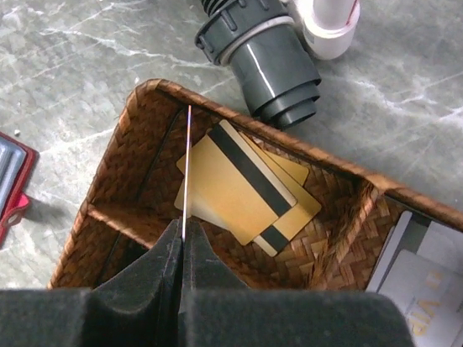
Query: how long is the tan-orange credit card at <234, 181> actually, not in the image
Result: 0.086 meters
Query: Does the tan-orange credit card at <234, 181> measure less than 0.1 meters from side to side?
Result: yes
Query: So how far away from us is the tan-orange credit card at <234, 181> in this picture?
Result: 0.284 meters
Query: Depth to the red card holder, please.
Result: 0.342 meters
